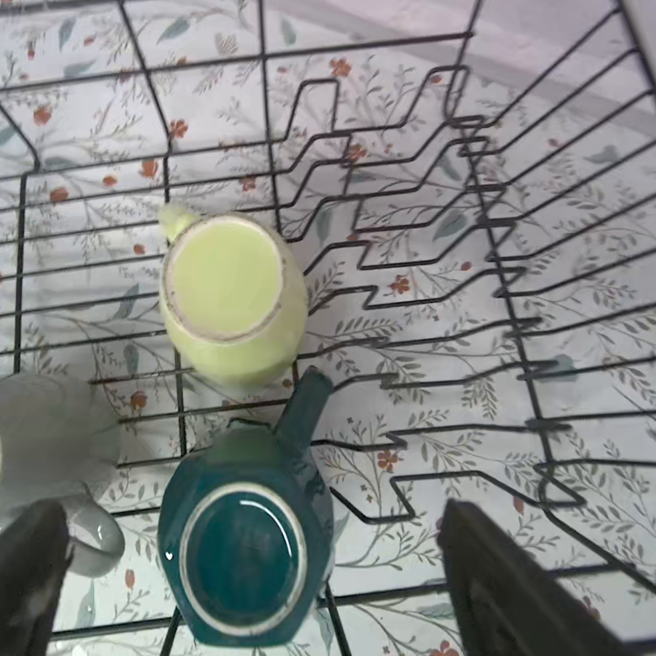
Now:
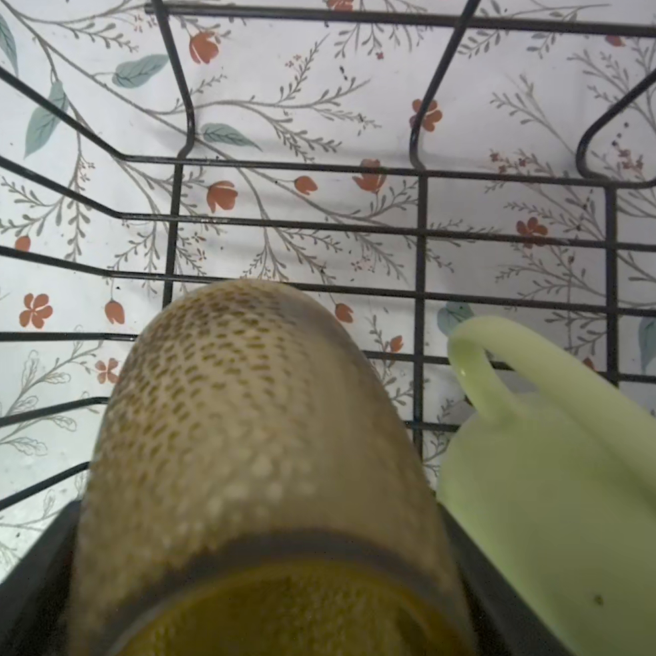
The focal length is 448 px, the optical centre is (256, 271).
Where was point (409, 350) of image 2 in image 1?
hidden
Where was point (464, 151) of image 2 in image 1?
[203, 144]
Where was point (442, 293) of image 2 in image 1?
hidden
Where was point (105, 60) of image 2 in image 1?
out of view
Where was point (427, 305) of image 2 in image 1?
hidden
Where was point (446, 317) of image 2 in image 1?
hidden
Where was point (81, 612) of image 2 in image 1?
on the gripper
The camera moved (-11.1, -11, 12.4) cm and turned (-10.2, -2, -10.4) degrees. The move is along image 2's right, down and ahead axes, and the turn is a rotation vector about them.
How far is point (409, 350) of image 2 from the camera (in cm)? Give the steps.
Same point in image 1: hidden, so can't triangulate
Estimated depth ≈ 21.1 cm
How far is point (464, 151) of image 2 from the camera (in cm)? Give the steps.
Same point in image 1: (203, 144)
Lens distortion: small, but non-square pixels can throw off triangulation
Estimated depth ≈ 22.1 cm
